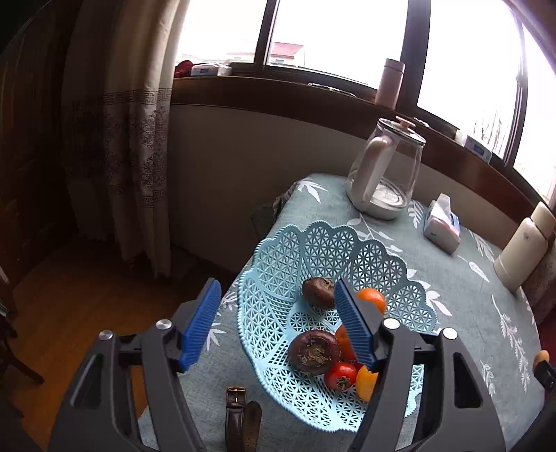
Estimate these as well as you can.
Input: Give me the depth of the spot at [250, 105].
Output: In this image, the depth of the spot at [250, 105] is roughly 0.597m.
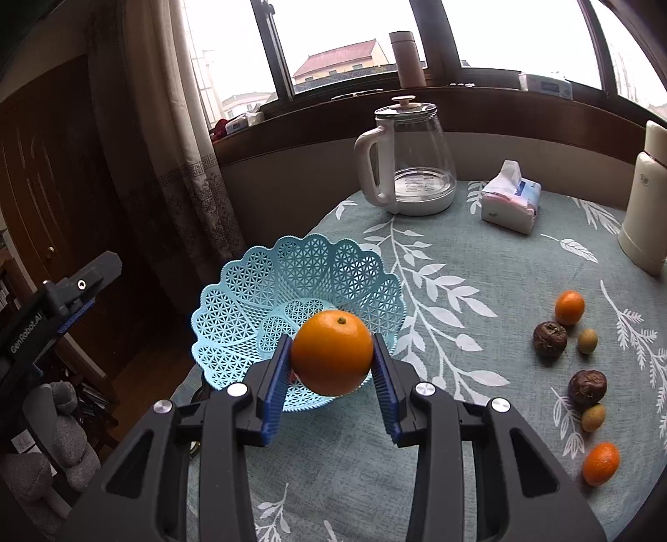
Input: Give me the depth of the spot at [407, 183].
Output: In this image, the depth of the spot at [407, 183] is roughly 0.430m.
